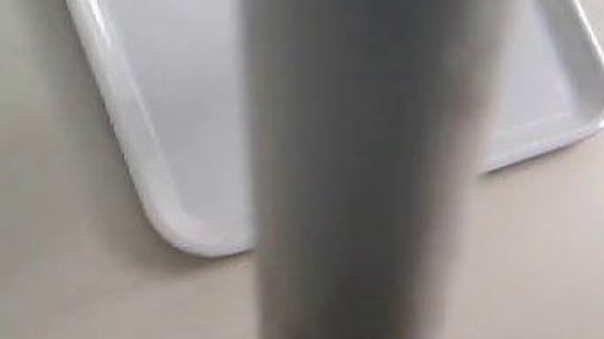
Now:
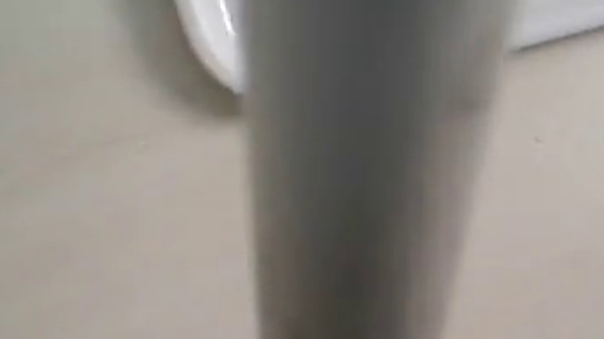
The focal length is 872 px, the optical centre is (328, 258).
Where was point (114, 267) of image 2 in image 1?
out of view
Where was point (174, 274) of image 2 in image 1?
out of view
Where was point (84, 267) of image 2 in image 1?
out of view
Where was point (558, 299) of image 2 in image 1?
out of view
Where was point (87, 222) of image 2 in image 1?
out of view
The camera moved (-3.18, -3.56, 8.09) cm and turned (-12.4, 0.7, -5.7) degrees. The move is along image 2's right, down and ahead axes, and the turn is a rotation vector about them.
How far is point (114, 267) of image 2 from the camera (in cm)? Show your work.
Match in image 1: out of view, so can't triangulate
Depth by eye ≈ 29.8 cm
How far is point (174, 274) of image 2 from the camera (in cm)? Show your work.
Match in image 1: out of view, so can't triangulate
Depth by eye ≈ 30.3 cm
